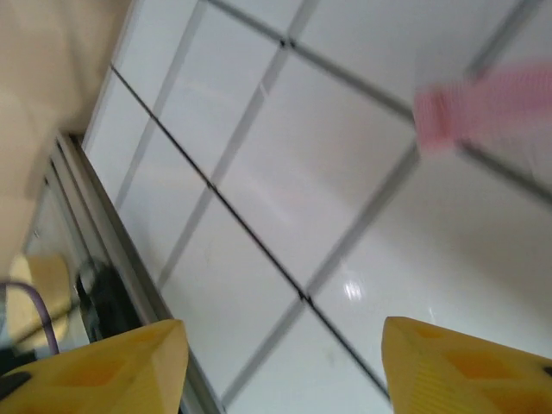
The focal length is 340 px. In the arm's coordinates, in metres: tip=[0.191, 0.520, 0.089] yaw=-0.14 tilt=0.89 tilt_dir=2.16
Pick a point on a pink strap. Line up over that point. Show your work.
Pink strap: at (483, 107)
Spot straight below the gripper: (389, 307)
Error right in the picture ≈ 0.045 m
Error up in the picture ≈ 0.076 m
Picture right, in the arm's axes = (cos(yaw), sin(yaw)) = (cos(-0.14), sin(-0.14)) = (0.990, -0.140)
Picture up, in the arm's axes = (-sin(yaw), cos(yaw)) = (0.140, 0.990)
Move = error right × picture right + error up × picture up = 0.045 × (0.990, -0.140) + 0.076 × (0.140, 0.990) = (0.055, 0.069) m
Goal = tip + move = (0.191, 0.520) + (0.055, 0.069) = (0.246, 0.589) m
Length of the move = √(0.055² + 0.069²) = 0.088 m
Lined up before the move (within 0.02 m)? 0.088 ≥ 0.02, so no
